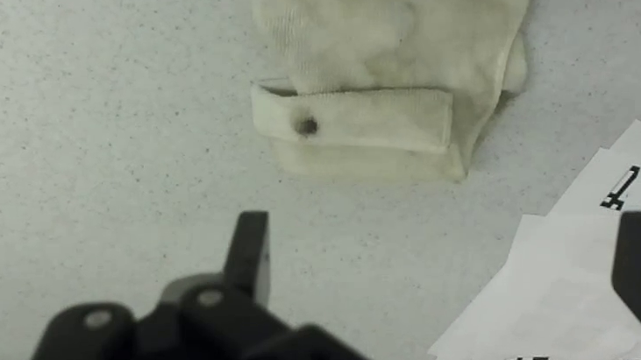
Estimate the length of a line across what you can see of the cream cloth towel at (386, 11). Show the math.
True size ≈ 15.5 cm
Edges: (253, 11), (525, 11)
Size in pixels = 525 − 253 = 272 px
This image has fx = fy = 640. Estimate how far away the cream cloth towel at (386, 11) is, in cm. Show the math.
Depth = focal length × true size ÷ size in pixels = 640 × 15.5 ÷ 272 = 36.5 cm
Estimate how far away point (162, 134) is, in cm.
42.6
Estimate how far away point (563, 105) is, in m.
0.425
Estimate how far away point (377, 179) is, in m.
0.454
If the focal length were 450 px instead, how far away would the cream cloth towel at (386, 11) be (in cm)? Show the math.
Depth = focal length × true size ÷ size in pixels = 450 × 15.5 ÷ 272 = 25.6 cm
